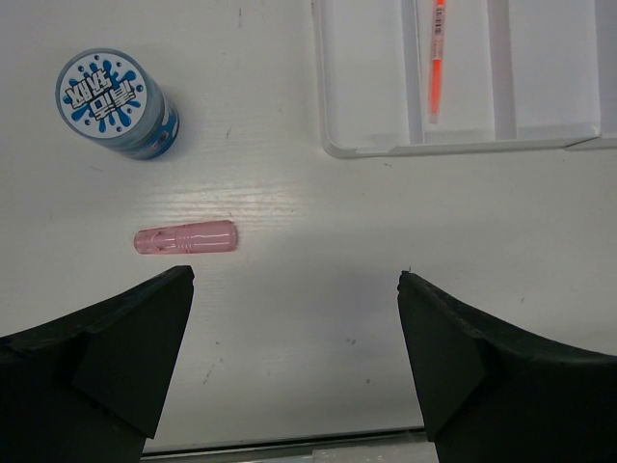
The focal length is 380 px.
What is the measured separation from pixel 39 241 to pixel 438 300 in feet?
1.117

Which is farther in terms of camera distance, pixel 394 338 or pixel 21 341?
pixel 394 338

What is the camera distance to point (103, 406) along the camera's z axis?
87mm

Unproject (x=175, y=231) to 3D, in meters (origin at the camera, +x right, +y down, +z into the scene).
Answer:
(-0.112, -0.003, 0.320)

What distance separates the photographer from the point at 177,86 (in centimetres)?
32.5

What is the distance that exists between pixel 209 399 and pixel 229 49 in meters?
0.306

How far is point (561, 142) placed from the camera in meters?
0.329

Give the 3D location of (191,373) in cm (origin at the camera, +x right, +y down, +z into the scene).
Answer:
(-10.2, 12.1, 32.9)

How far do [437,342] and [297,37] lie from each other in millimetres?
310

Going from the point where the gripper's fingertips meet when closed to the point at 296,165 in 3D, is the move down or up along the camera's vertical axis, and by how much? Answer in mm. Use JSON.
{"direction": "up", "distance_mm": 78}

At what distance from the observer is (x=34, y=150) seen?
0.318 meters

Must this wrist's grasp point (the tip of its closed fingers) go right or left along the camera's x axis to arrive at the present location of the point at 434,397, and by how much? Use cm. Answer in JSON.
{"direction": "right", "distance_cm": 4.1}

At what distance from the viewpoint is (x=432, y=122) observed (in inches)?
13.28

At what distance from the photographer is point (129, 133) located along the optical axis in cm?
25.9

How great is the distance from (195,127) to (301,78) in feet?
0.335

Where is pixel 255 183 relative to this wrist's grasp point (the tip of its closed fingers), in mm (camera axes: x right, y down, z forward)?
(-40, -61, 181)

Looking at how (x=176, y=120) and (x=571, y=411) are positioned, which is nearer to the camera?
(x=571, y=411)

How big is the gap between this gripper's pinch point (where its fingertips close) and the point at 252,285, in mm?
189

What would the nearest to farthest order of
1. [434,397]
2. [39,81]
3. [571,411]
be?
[571,411], [434,397], [39,81]

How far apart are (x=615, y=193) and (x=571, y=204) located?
4.5cm

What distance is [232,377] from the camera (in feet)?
1.087

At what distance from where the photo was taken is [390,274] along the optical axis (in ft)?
1.114

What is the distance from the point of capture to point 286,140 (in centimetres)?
33.2

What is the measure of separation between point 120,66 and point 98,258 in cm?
15.9

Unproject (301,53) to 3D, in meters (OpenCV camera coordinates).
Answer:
(-0.006, -0.160, 0.332)

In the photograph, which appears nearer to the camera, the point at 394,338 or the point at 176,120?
the point at 176,120

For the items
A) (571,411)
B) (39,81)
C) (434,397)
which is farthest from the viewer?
(39,81)
